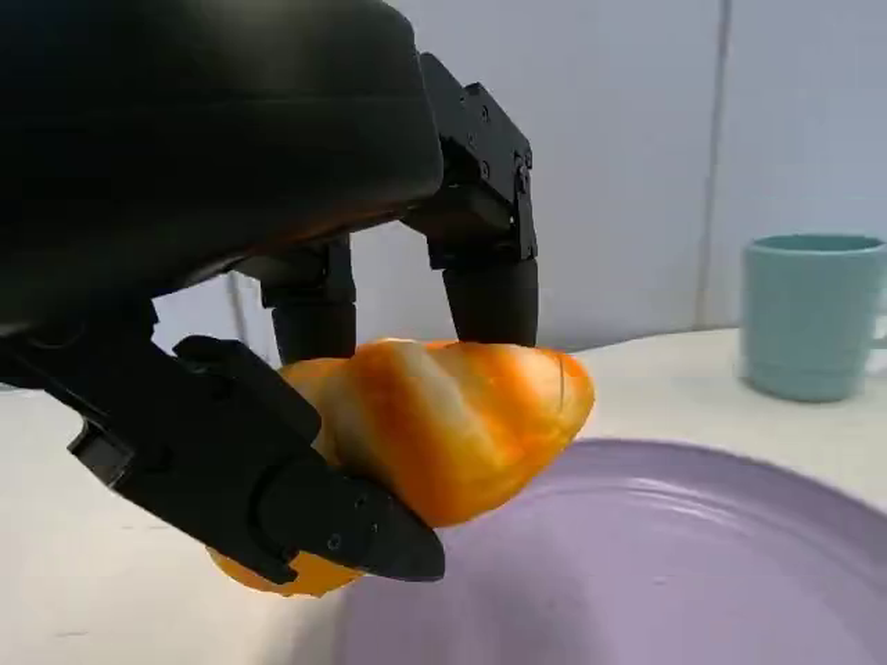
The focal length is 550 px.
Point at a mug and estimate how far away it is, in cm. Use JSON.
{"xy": [811, 316], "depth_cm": 32.2}
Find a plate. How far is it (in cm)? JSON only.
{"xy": [665, 568], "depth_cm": 20.8}
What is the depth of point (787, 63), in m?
0.402
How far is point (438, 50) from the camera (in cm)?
39.1
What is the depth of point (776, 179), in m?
0.436
